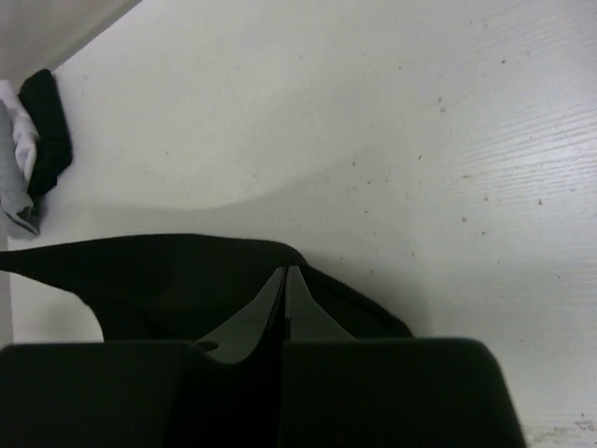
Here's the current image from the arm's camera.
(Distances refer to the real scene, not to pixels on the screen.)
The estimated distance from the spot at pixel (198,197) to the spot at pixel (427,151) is 240 mm.
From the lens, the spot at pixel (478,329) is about 247 mm away.
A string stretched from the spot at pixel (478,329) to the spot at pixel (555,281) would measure 57 mm.
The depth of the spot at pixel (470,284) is 250 mm.
